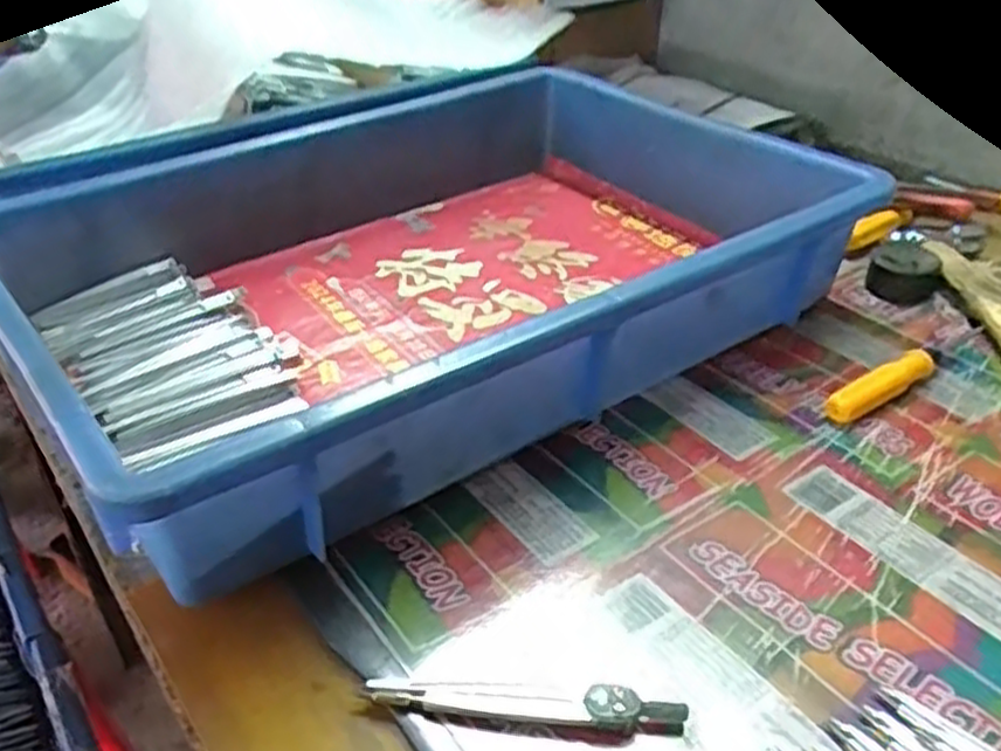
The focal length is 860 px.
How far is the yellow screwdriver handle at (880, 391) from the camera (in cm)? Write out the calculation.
Edges: (825, 417), (936, 353)
Actual size: about 6.4 cm
Size in the image = sqrt((936 - 825)^2 + (417 - 353)^2) = 128 px
Distance = focal length * actual size / size in the image = 860 * 6.4 / 128 = 43.0 cm
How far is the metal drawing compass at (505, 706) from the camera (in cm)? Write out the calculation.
Edges: (363, 687), (687, 716)
Actual size: about 11.3 cm
Size in the image = sqrt((687 - 363)^2 + (716 - 687)^2) = 325 px
Distance = focal length * actual size / size in the image = 860 * 11.3 / 325 = 29.9 cm
